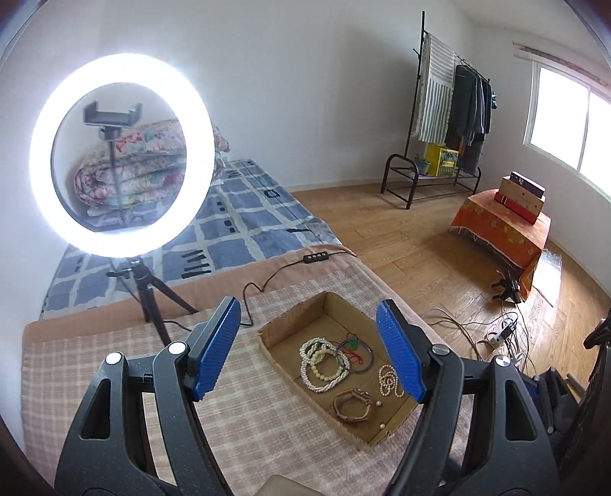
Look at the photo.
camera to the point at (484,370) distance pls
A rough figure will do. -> approximately 6 centimeters
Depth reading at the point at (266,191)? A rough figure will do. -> approximately 103 centimeters
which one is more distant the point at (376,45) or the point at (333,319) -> the point at (376,45)
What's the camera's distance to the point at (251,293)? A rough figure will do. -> approximately 50 centimeters
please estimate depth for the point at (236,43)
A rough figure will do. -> approximately 101 centimeters
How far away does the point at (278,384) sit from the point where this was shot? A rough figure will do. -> approximately 33 centimeters
